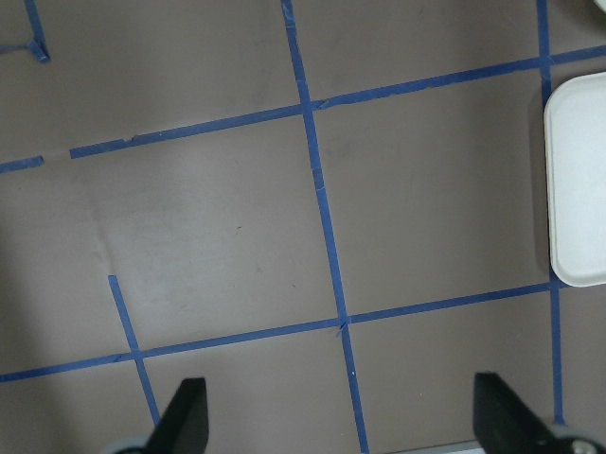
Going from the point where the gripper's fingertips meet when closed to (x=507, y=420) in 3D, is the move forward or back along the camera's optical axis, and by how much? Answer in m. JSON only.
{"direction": "back", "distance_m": 0.039}

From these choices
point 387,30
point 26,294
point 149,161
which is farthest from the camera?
point 26,294

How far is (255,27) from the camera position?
1.392 feet

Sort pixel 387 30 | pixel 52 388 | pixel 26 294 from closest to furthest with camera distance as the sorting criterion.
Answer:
pixel 387 30
pixel 26 294
pixel 52 388

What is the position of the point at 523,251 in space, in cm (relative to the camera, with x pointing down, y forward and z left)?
(3.0, 48.1, -23.6)

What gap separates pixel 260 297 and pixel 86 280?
0.20 m

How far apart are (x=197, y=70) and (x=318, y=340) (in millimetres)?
323

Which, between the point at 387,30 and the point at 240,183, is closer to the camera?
the point at 387,30

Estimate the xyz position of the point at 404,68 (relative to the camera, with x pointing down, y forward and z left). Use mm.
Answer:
(-154, 433, -95)

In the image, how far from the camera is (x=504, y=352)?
0.51 meters

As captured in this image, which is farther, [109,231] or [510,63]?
[109,231]

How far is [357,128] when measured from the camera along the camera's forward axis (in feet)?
1.47

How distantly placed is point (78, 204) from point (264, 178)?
20.3 cm

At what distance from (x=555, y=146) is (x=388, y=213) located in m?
0.18

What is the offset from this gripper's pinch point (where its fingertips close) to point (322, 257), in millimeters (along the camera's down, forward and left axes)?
(-23, 325, -4)

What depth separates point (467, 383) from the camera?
0.53 meters

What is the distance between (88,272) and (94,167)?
0.394ft

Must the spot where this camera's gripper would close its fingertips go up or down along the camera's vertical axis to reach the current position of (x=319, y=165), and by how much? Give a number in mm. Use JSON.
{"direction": "up", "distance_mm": 121}

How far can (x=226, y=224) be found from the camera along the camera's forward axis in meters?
0.47

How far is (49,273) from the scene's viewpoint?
0.49 metres

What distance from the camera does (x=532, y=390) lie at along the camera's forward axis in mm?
527

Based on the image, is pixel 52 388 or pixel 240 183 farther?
pixel 52 388

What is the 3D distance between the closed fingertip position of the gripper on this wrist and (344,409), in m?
0.41

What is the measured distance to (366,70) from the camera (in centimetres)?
43.4

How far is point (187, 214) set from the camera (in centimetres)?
47.2

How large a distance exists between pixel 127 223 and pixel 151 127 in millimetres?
109

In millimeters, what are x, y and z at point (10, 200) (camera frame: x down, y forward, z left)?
(-25, 469, 321)
